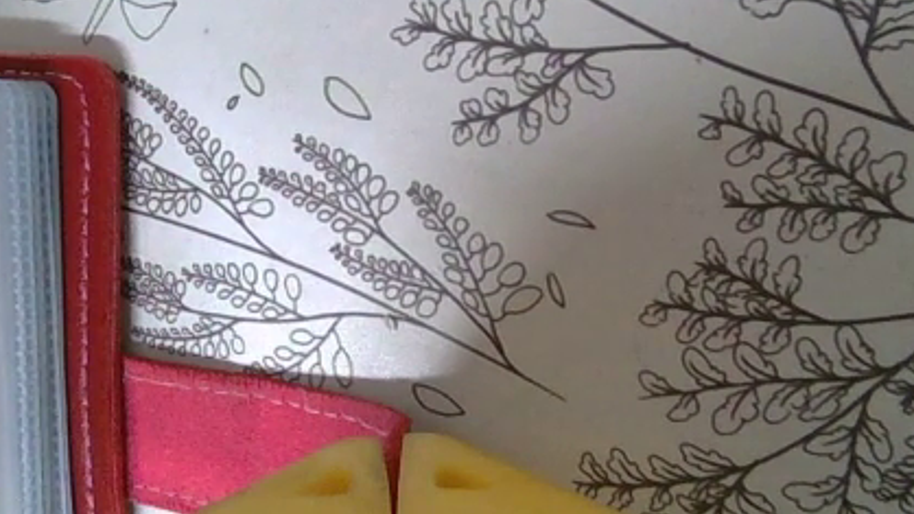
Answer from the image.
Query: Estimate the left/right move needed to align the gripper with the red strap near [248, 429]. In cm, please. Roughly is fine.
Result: It's 2 cm to the left.
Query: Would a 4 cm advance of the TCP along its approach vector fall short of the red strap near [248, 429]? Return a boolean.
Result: false
